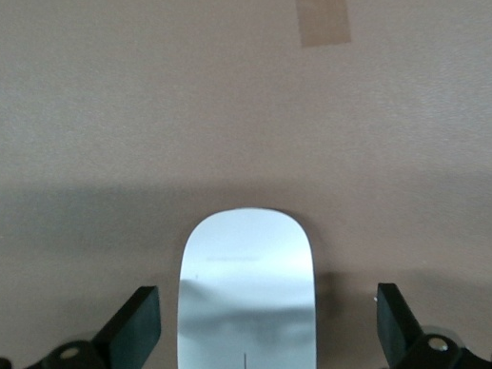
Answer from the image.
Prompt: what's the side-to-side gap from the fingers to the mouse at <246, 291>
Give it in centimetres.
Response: 0.9 centimetres to the left

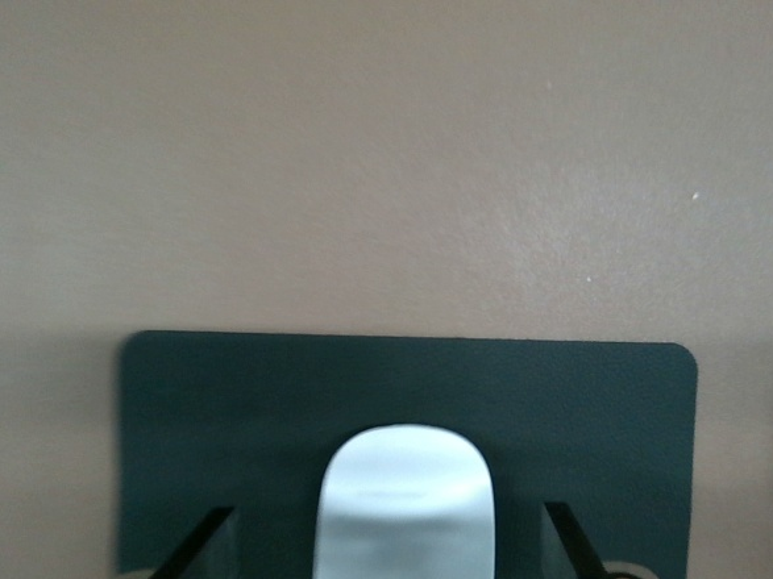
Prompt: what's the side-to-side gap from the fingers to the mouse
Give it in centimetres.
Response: 0.3 centimetres to the right

